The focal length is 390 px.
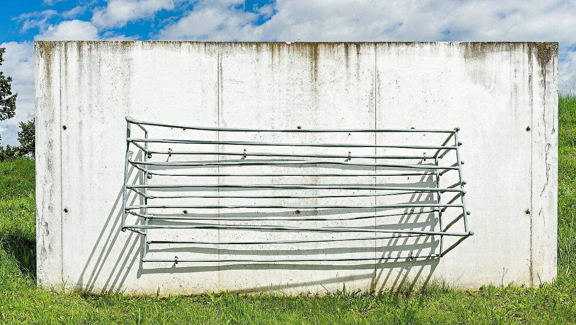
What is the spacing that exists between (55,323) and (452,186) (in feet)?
9.89

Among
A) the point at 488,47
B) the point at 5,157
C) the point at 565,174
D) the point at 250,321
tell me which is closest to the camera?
the point at 250,321

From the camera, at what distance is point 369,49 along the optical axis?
3.10 m

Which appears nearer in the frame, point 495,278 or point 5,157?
point 495,278

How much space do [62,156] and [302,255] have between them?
6.70 feet

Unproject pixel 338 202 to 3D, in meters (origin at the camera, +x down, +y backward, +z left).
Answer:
(0.32, -3.12, -0.40)

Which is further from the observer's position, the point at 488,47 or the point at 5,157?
the point at 5,157

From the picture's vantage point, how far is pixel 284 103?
308 centimetres

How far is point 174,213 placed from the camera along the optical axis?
10.1ft

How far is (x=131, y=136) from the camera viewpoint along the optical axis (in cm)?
307

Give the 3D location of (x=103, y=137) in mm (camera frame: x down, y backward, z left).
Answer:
(-193, -3074, 1441)

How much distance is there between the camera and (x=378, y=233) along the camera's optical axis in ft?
10.4

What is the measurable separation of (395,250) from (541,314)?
3.59ft

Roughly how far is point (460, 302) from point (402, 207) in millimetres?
797

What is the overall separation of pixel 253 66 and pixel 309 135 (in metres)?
0.69

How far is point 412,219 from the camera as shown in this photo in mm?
3150

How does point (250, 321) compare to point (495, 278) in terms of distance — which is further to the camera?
point (495, 278)

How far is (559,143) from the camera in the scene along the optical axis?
6.30m

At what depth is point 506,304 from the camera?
299 centimetres

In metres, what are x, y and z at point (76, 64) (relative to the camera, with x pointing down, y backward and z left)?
(-0.76, -3.06, 1.65)

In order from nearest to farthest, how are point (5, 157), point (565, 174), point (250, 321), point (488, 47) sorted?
point (250, 321)
point (488, 47)
point (565, 174)
point (5, 157)

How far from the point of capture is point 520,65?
10.4ft

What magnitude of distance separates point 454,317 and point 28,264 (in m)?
3.48
